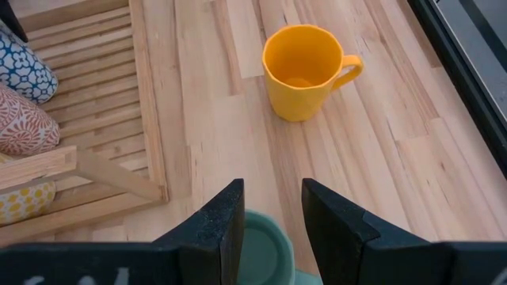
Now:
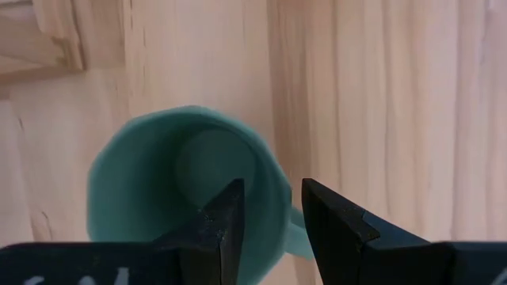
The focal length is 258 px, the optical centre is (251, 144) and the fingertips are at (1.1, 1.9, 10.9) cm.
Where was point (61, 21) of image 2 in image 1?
[161, 177]
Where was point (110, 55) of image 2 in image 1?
[184, 191]
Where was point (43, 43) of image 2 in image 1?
[153, 187]
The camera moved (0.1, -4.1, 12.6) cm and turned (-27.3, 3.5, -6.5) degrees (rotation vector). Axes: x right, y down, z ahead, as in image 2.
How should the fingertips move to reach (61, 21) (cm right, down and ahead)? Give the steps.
In image 1: (161, 177)
Lens distortion: small
Without the rotation = (161, 177) rotated by (27.3, -3.5, 6.5) degrees = (140, 37)
Shift in x = 140 - 61 = 79 px
Pixels from centre = 140 - 251 = -111 px
Depth = (focal length * move right - pixels from centre * move ahead) / shift = (258 * 0.1 - (-111) * 12.6) / 79 = (25.8 - (-1398.6)) / 79 = 1424.4 / 79 = 18.0 cm
Right of the camera ≈ -13.4 cm
Down from the camera ≈ -8.7 cm
Offset = (right, down, depth) - fingertips = (-13.4, -8.7, 18.0) - (1.1, 1.9, 10.9) = (-14.5, -10.6, 7.1) cm
Between the fingers? no
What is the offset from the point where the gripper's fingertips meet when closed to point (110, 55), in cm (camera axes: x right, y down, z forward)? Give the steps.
In image 1: (184, 191)
Lens distortion: small
Without the rotation = (184, 191) rotated by (27.3, -3.5, 6.5) degrees = (166, 56)
Shift in x = 166 - 110 = 56 px
Pixels from centre = 166 - 251 = -85 px
Depth = (focal length * move right - pixels from centre * move ahead) / shift = (258 * 0.1 - (-85) * 12.6) / 56 = (25.8 - (-1071)) / 56 = 1096.8 / 56 = 19.6 cm
Right of the camera = (x - centre x) * depth / focal length = (110 - 251) * 19.6 / 258 = -10.7 cm
Down from the camera = (y - centre y) * depth / focal length = (55 - 144) * 19.6 / 258 = -6.8 cm
Offset = (right, down, depth) - fingertips = (-10.7, -6.8, 19.6) - (1.1, 1.9, 10.9) = (-11.8, -8.7, 8.7) cm
Between the fingers? no
